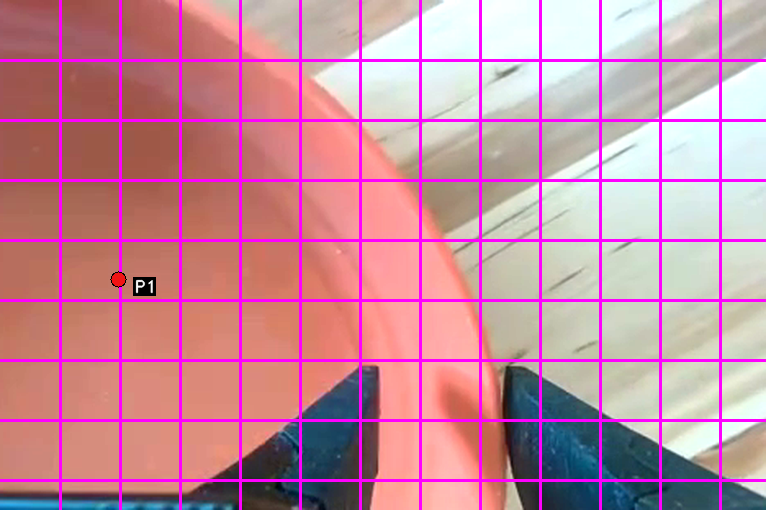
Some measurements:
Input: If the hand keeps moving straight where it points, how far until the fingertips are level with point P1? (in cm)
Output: 1.5
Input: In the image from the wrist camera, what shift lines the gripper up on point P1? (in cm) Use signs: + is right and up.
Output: [-7.3, 1.9]
